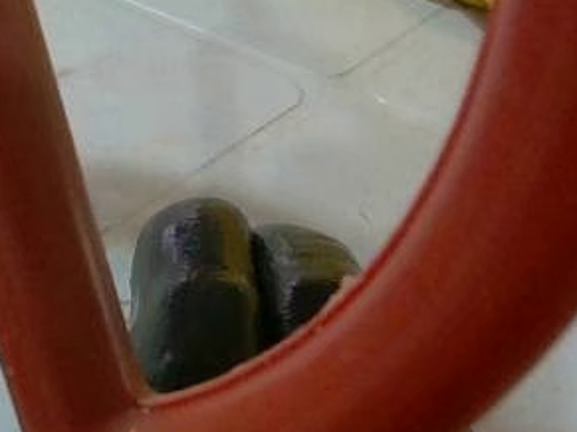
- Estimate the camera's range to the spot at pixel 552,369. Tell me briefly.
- Seen from the camera, the spot at pixel 552,369 lies at a depth of 0.142 m.
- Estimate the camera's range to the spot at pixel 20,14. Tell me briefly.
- Seen from the camera, the spot at pixel 20,14 lies at a depth of 0.055 m.
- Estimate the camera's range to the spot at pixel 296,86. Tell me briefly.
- Seen from the camera, the spot at pixel 296,86 lies at a depth of 0.199 m.
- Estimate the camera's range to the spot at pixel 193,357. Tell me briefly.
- Seen from the camera, the spot at pixel 193,357 lies at a depth of 0.068 m.
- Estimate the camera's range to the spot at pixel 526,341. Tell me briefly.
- Seen from the camera, the spot at pixel 526,341 lies at a depth of 0.055 m.
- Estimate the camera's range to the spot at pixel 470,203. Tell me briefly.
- Seen from the camera, the spot at pixel 470,203 lies at a depth of 0.054 m.
